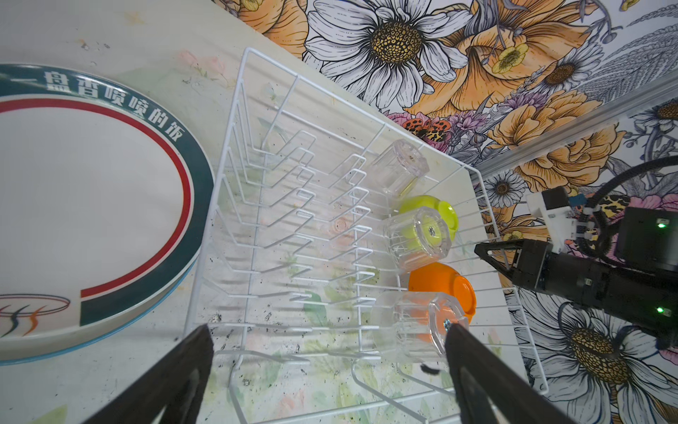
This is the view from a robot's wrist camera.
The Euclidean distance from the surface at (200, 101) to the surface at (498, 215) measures 884 mm.
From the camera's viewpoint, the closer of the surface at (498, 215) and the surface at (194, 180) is the surface at (194, 180).
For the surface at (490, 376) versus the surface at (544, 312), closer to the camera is the surface at (490, 376).
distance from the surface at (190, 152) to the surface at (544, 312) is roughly 884 mm
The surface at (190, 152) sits 250 mm from the camera.
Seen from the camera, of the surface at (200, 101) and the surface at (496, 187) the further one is the surface at (496, 187).
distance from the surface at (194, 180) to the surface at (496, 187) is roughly 908 mm
